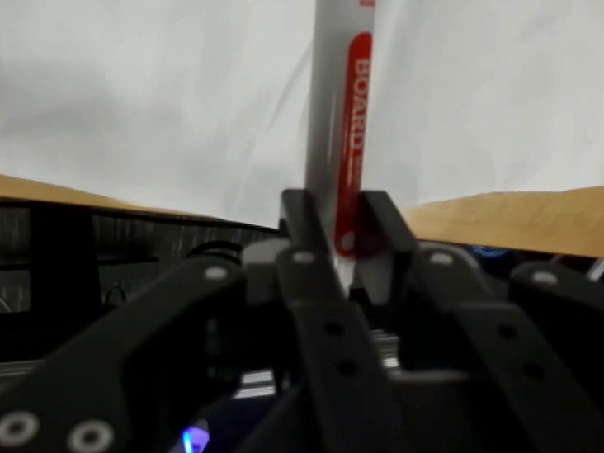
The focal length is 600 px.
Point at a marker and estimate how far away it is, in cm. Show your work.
Position in the image: (332, 87)
Edges: (311, 77), (368, 81)
Size in the image = √((368 − 311)² + (81 − 77)²) = 57 px
Physical size ≈ 1.5 cm
Distance = focal length × physical size / size in the image = 600 × 1.5 / 57 = 15.8 cm
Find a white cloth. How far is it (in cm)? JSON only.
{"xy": [27, 25], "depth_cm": 23.8}
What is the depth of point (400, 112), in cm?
30.8
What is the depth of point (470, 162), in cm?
34.0
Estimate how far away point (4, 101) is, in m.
0.25
